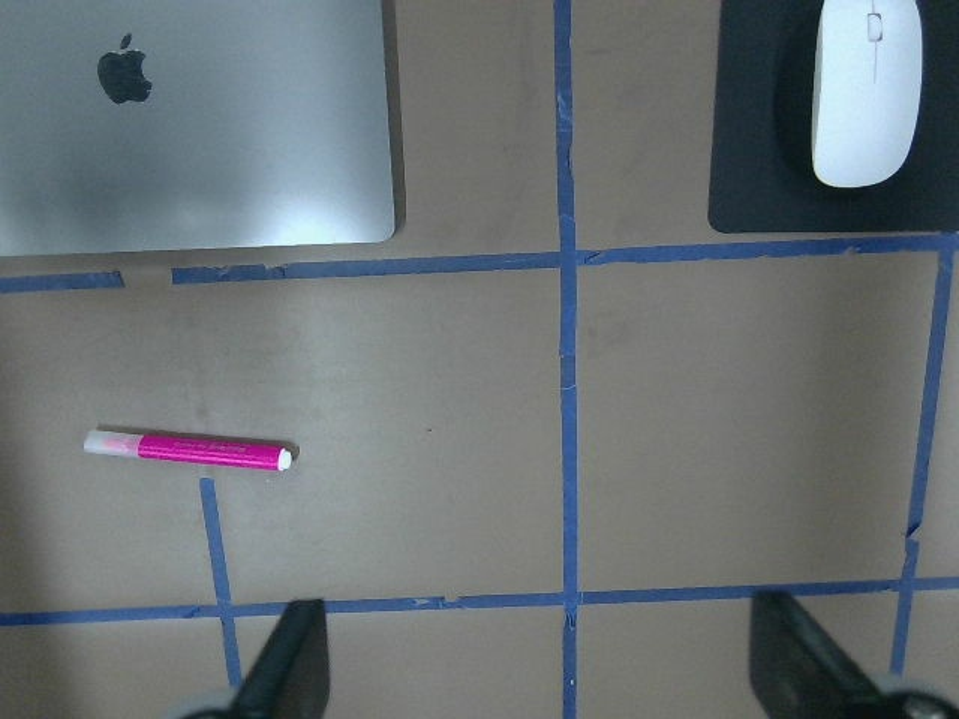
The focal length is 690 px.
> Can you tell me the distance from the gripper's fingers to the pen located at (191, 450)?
It measures 35.8 centimetres.
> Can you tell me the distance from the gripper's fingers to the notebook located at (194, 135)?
It measures 36.5 centimetres.
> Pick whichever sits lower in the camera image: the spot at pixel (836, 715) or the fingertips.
In the camera image, the spot at pixel (836, 715) appears lower than the fingertips.
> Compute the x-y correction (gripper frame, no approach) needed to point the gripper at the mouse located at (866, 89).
Move 20.3 centimetres to the right and 18.9 centimetres up.
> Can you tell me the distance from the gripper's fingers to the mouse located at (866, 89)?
It measures 37.1 centimetres.
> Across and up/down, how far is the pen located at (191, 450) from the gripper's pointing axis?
To center the pen located at (191, 450) on the tool axis, the gripper moves 20.4 centimetres to the left and 2.8 centimetres down.
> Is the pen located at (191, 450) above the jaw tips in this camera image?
Yes.
